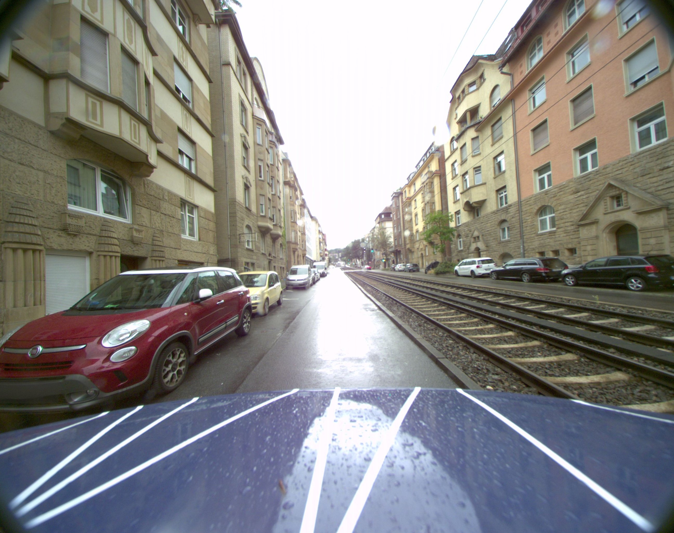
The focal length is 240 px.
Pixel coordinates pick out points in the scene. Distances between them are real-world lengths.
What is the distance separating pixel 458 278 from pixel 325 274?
2042 cm

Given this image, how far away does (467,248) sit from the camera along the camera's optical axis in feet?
96.7

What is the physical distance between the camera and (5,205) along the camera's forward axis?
16.1 feet

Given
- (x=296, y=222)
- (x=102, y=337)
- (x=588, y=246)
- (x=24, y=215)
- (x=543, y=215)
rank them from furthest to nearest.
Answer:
(x=296, y=222)
(x=543, y=215)
(x=588, y=246)
(x=24, y=215)
(x=102, y=337)

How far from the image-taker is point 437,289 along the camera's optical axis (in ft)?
48.7

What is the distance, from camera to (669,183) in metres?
11.4

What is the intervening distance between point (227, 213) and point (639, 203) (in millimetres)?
23874

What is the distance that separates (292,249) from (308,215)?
79.0 ft

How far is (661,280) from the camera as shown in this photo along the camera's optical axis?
28.9 feet

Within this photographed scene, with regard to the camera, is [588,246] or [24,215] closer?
[24,215]

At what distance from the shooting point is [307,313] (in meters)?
8.69

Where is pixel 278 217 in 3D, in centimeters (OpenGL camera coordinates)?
(-642, 553, -2521)

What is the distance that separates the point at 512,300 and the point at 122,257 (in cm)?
1394

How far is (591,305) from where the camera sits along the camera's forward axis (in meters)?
7.76

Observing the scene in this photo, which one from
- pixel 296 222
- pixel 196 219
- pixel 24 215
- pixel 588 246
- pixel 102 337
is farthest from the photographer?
pixel 296 222

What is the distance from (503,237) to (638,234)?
430 inches

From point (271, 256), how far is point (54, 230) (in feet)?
61.6

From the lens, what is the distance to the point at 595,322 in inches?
242

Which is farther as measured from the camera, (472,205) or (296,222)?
(296,222)

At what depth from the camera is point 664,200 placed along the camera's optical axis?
1156 centimetres

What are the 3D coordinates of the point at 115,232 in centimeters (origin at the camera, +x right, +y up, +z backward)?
(-690, 114, -733)

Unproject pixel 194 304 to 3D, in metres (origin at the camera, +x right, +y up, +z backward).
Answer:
(-2.24, -0.55, -3.69)
